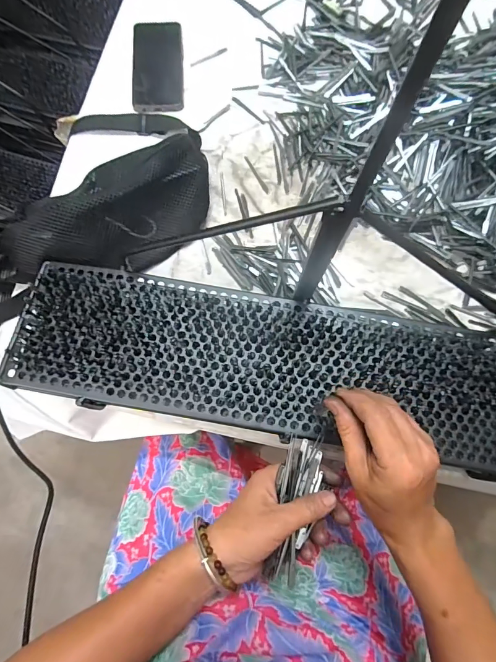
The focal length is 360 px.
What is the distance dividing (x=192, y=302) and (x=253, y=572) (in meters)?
0.26

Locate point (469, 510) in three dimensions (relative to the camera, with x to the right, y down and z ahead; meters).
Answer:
(0.604, 0.488, 0.990)

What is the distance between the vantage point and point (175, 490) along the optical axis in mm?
445

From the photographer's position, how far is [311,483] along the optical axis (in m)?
0.33

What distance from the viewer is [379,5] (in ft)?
1.99

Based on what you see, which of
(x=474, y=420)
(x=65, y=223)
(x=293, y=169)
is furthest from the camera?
(x=293, y=169)

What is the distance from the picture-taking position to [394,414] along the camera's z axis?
0.913 ft

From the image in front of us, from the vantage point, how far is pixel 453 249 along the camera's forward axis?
491mm

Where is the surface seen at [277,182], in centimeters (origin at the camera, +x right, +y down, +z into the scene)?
(4.3, -21.2, 52.1)

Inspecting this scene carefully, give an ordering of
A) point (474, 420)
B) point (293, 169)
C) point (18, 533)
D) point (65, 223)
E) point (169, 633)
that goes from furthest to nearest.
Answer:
point (18, 533), point (293, 169), point (65, 223), point (474, 420), point (169, 633)

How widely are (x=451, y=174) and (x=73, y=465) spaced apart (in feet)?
3.39

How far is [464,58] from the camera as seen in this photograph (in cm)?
52.6

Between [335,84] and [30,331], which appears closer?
[30,331]

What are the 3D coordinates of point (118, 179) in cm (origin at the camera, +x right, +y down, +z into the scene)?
(-15.5, -18.2, 43.6)

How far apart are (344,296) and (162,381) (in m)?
0.25

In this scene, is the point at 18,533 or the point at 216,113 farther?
the point at 18,533

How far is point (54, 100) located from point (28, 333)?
645 mm

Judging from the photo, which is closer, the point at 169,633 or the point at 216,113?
the point at 169,633

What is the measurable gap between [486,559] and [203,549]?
40.59 inches

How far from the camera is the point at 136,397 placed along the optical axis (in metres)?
0.36

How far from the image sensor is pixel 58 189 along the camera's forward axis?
0.50 metres

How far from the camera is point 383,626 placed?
1.317 ft

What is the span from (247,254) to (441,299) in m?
0.26
